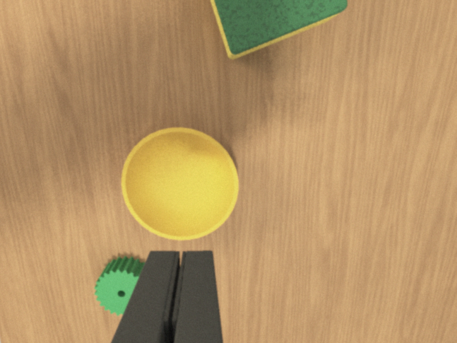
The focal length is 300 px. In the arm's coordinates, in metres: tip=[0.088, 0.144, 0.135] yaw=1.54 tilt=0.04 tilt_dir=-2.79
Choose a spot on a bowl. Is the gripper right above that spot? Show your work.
Bowl: pixel (179, 183)
Spot straight below the gripper: (198, 179)
Gap right in the picture ≈ -0.016 m
Gap up in the picture ≈ -0.003 m
Picture right, in the arm's axes = (cos(yaw), sin(yaw)) = (cos(1.54), sin(1.54)) = (0.031, 1.000)
Picture up, in the arm's axes = (-sin(yaw), cos(yaw)) = (-1.000, 0.031)
Move = gap right * picture right + gap up * picture up = -0.016 * (0.031, 1.000) + (-0.003) * (-1.000, 0.031) = (0.003, -0.016) m
Target = tip + move = (0.088, 0.144) + (0.003, -0.016) = (0.091, 0.128) m
Distance to move = sqrt(0.003^2 + (-0.016)^2) = 0.016 m
Lined up (within 0.02 m)? 0.016 < 0.02, so yes
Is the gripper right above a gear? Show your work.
Gear: pixel (118, 283)
Spot straight below the gripper: (198, 179)
Gap right in the picture ≈ -0.068 m
Gap up in the picture ≈ -0.086 m
Picture right, in the arm's axes = (cos(yaw), sin(yaw)) = (cos(1.54), sin(1.54)) = (0.031, 1.000)
Picture up, in the arm's axes = (-sin(yaw), cos(yaw)) = (-1.000, 0.031)
Move = gap right * picture right + gap up * picture up = -0.068 * (0.031, 1.000) + (-0.086) * (-1.000, 0.031) = (0.084, -0.071) m
Target = tip + move = (0.088, 0.144) + (0.084, -0.071) = (0.172, 0.073) m
Distance to move = sqrt(0.084^2 + (-0.071)^2) = 0.110 m
Lined up (within 0.02 m)? 0.110 >= 0.02, so no
